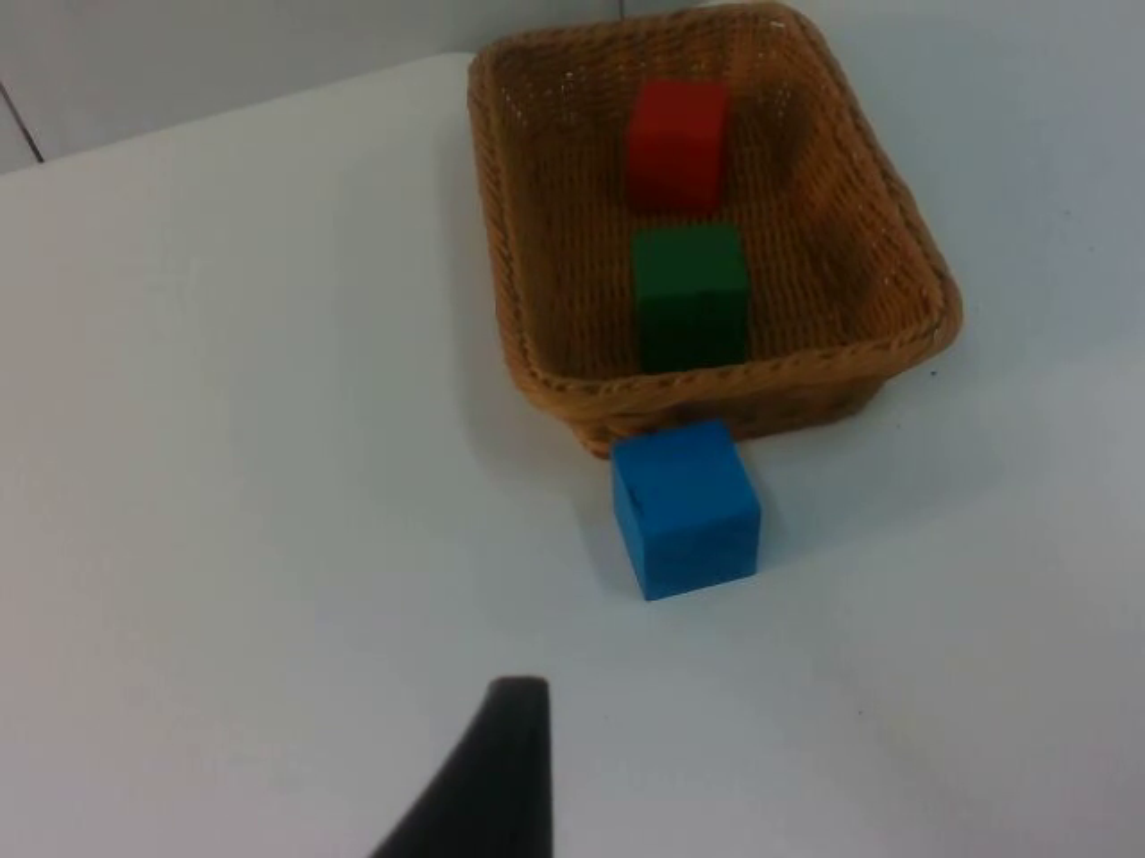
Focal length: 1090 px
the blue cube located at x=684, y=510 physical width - 5.9 cm
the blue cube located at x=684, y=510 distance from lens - 42.7 cm
